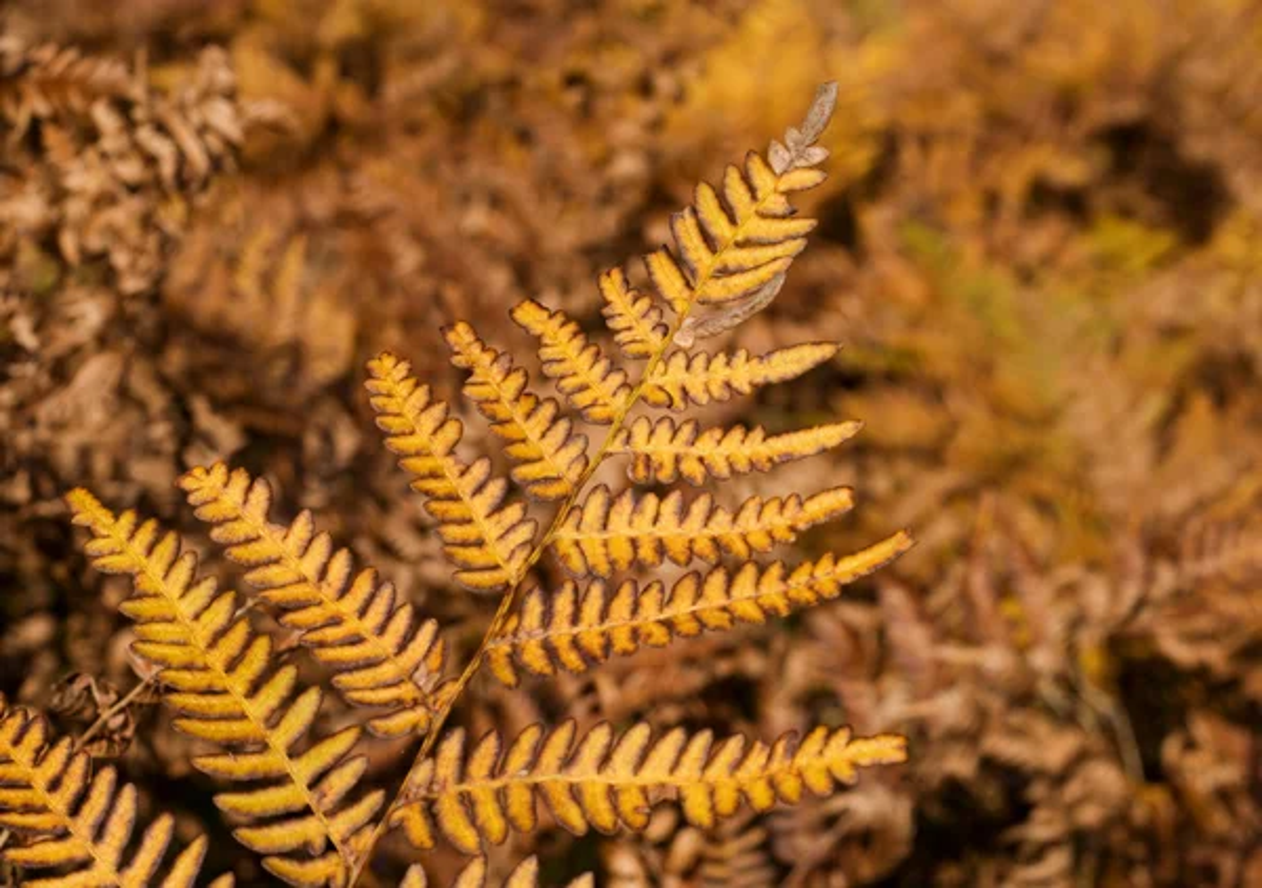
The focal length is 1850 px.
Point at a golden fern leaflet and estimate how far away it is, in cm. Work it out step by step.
Location: (621, 777)
Endpoints: (398, 811), (903, 756)
Size in pixels = sqrt((903 - 398)**2 + (811 - 756)**2) = 508 px
Actual size ~ 6.8 cm
Depth = focal length * actual size / size in pixels = 1850 * 6.8 / 508 = 24.8 cm
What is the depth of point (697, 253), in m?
0.255
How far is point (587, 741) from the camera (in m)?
0.250
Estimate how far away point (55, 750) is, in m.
0.243
